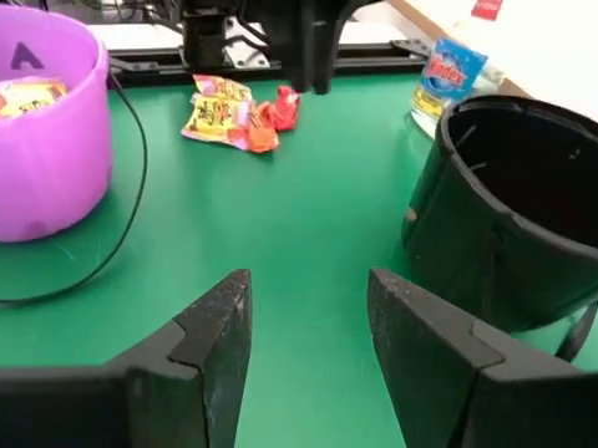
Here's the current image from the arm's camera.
How far would I have to move to get from the surface at (x=203, y=259) to the surface at (x=545, y=116) in a straight line (cm)? Return JSON. Answer: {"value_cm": 32.2}
How far would I have to move to get from the surface at (x=268, y=245) to the surface at (x=199, y=115) in a straight line (cm)? Return JSON. Answer: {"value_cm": 19.3}
How far would I have to move to get from the surface at (x=365, y=395) to the surface at (x=493, y=238) in a straight line (cm)? Return JSON. Answer: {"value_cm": 14.2}
